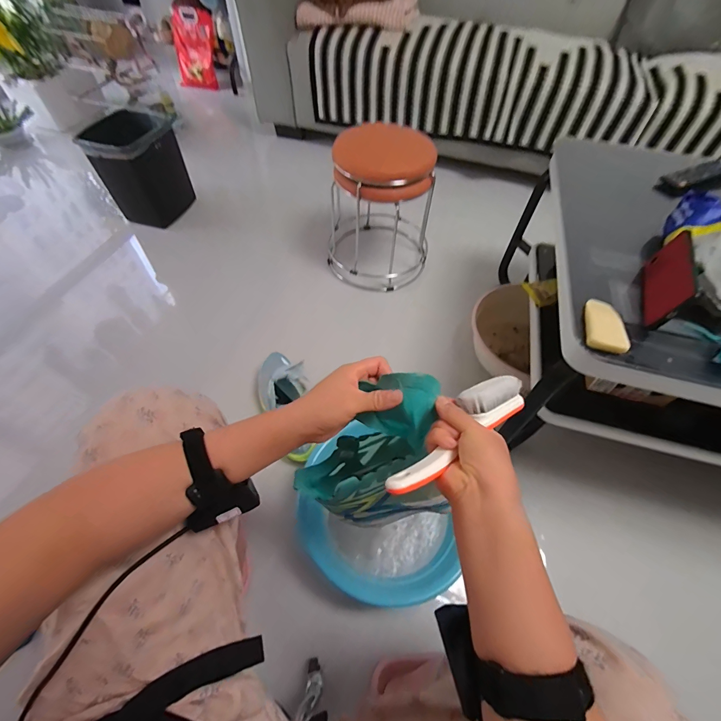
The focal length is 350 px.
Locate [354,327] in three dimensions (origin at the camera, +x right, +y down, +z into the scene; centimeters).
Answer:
(-1.9, -11.3, 117.7)

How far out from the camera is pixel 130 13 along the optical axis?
1665 millimetres

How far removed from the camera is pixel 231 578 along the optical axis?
0.438m

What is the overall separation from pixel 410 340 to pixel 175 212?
97.8 cm

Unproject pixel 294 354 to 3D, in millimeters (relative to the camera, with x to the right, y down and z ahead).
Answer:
(-221, -19, 1161)

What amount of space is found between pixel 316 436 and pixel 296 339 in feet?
2.787

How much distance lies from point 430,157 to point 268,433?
87.6cm

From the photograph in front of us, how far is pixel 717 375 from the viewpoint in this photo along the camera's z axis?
471 millimetres

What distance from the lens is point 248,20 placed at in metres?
1.316

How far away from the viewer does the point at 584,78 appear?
3.903ft

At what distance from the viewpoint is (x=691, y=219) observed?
1.850 ft

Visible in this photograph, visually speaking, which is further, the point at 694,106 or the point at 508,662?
the point at 694,106

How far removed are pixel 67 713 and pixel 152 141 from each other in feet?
4.347

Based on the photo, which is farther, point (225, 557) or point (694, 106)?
point (694, 106)

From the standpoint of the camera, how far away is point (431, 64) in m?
1.284

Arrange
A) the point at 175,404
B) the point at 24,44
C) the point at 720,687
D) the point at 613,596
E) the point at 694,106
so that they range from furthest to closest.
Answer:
the point at 24,44
the point at 694,106
the point at 613,596
the point at 720,687
the point at 175,404

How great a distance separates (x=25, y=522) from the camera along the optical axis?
10.64 inches

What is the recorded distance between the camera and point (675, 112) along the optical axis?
1.160 m

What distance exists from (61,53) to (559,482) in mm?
2463

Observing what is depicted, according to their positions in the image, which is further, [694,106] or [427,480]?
[694,106]

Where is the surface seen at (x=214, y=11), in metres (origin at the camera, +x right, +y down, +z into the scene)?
(-0.715, -1.707, 1.704)

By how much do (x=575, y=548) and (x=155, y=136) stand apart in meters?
1.600

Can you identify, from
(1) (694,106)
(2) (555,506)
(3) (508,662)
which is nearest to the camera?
(3) (508,662)
